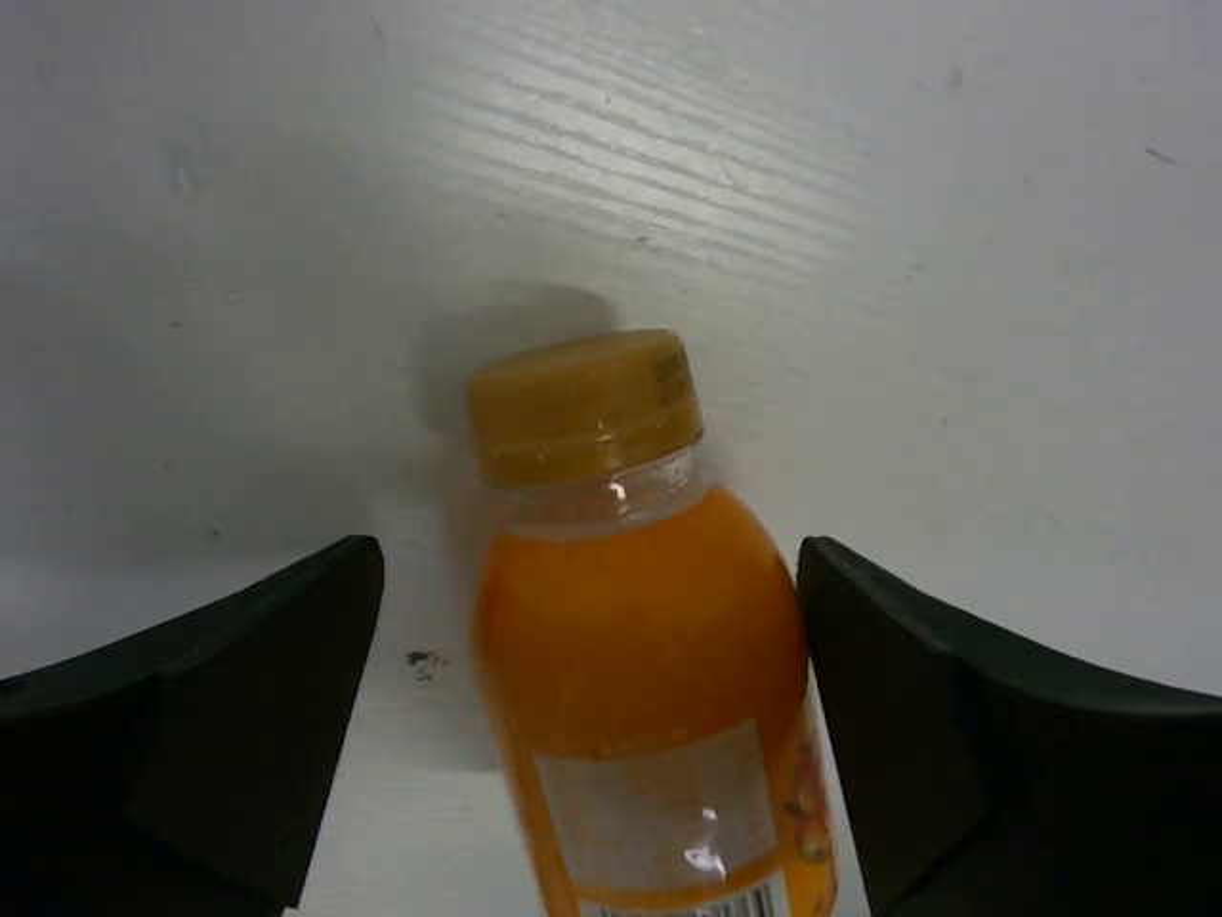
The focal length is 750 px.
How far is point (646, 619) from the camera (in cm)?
11.4
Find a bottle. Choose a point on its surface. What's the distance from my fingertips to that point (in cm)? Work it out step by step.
Where the fingertips would meet: at (586, 551), depth ≈ 14.9 cm
Bottle: at (642, 667), depth ≈ 11.3 cm
Ahead = object depth - fingertip depth = 11.3 - 14.9 = -3.6 cm
Right of the fingertips ≈ 1.0 cm
Down from the fingertips ≈ 1.4 cm
Straight-line distance = sqrt(ahead^2 + right^2 + down^2) = sqrt((-3.6)^2 + 1.0^2 + 1.4^2) = 4.0 cm
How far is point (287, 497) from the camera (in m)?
0.143
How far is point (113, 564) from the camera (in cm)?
13.9
